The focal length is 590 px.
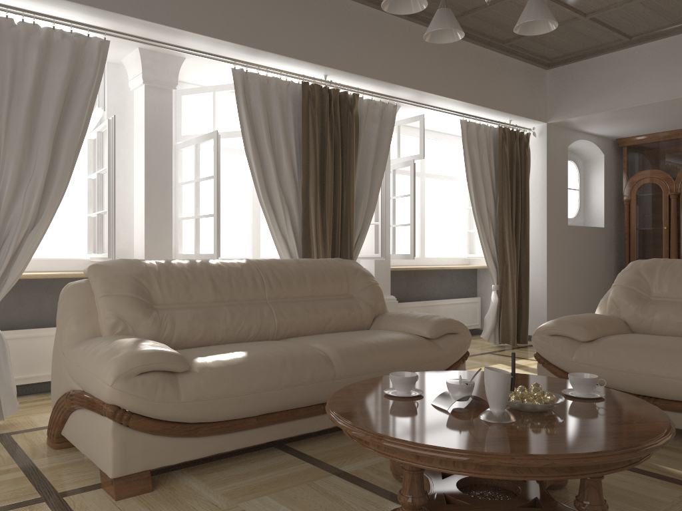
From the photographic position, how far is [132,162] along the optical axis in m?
4.33

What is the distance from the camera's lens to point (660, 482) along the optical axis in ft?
7.83

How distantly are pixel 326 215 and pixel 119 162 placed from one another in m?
1.55

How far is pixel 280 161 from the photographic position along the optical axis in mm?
4306

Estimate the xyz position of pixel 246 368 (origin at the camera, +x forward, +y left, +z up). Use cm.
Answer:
(255, 41, -49)

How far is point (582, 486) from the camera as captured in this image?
1.81m

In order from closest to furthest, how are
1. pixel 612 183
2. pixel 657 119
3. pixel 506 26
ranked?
1. pixel 506 26
2. pixel 657 119
3. pixel 612 183

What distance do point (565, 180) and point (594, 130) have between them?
2.27ft

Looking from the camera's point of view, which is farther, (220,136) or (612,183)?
(612,183)

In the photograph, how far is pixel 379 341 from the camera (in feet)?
10.2

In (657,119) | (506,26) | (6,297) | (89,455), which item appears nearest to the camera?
(89,455)

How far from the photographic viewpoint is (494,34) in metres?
5.31

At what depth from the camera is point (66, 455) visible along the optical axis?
8.87ft

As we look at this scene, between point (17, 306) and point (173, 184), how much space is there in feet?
4.69

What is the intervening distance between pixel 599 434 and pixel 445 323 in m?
1.69

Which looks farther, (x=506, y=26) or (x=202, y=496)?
(x=506, y=26)

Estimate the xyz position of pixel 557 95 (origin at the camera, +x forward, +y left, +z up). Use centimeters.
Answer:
(608, -222, 165)

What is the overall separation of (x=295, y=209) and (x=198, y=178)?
76 centimetres

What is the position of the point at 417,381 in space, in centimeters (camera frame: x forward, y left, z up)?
(245, -32, -52)

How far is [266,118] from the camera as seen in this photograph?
4189 millimetres

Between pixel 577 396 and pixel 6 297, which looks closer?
pixel 577 396

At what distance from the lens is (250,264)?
339cm

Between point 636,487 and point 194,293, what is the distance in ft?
7.13
